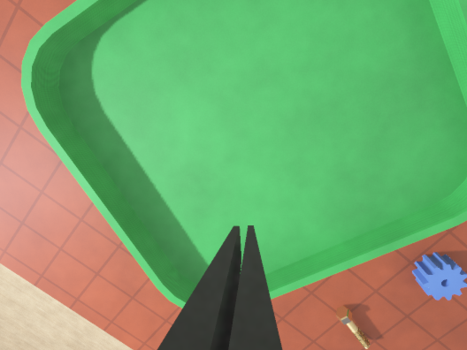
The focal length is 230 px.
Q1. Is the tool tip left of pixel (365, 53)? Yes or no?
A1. Yes

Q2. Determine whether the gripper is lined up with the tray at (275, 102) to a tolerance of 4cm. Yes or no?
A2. No

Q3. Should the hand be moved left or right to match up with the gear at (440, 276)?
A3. Right

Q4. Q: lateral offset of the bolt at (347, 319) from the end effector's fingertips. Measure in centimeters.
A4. Right 8.6cm

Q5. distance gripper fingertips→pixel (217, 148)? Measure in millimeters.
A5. 101mm

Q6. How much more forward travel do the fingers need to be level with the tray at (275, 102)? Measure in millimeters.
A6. 93mm

